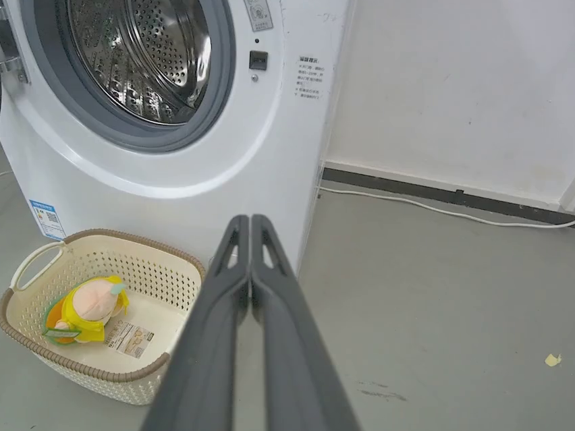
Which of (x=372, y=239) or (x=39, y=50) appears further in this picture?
(x=372, y=239)

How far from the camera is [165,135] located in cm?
49.6

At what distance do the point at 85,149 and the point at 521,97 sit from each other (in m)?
0.975

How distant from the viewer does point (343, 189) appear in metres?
1.055

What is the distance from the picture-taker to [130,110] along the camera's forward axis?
1.764 feet

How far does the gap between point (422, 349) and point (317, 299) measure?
0.214 metres

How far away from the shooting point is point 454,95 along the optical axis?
0.865 m

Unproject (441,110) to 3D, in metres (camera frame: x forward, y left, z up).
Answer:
(0.891, -0.388, 0.269)

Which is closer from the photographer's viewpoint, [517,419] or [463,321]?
[517,419]

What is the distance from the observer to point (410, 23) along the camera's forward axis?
0.786 m

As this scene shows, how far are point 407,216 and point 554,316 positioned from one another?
1.256ft

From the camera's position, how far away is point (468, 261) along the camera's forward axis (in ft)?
2.856

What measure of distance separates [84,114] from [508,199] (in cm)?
106.9

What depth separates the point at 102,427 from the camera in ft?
1.565

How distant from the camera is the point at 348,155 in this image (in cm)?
101.2

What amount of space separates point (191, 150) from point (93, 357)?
1.325 ft

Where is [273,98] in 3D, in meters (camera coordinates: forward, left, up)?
(0.422, 0.019, 0.151)

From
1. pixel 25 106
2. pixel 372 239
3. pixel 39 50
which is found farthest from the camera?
pixel 372 239

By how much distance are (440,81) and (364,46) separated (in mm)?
205

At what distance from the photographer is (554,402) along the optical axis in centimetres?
61.6

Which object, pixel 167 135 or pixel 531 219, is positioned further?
pixel 531 219

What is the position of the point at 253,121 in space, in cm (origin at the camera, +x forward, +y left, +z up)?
(44.8, 4.8, 13.0)

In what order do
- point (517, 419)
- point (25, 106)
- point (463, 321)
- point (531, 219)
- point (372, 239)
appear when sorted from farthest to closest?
point (531, 219) > point (372, 239) > point (463, 321) > point (517, 419) > point (25, 106)
